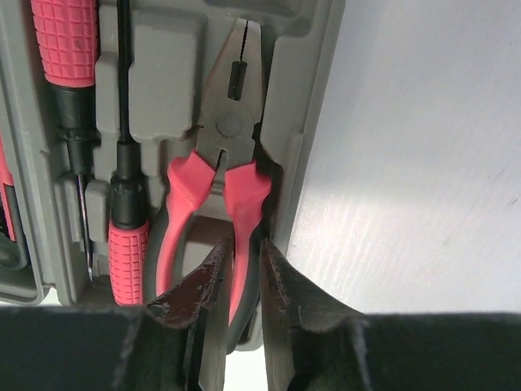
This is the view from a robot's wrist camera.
**Question:** So is the grey tool case at pixel (315, 86) left of the fingers, or right of them?
**Answer:** right

**Question:** how far in front of the tool tip is the red-handled pliers at pixel (221, 129), along the approach
I need it in centimeters. Digits only.
**Answer:** 2.8

**Question:** What is the depth value of the grey tool case at pixel (315, 86) (centimeters)? Digits only.
**Answer:** 12.3

**Question:** Tell me the sideways distance I'd have to cover to line up with the red-handled pliers at pixel (221, 129). I need it in centimeters. Digits only. Positive means right.
**Answer:** -0.9

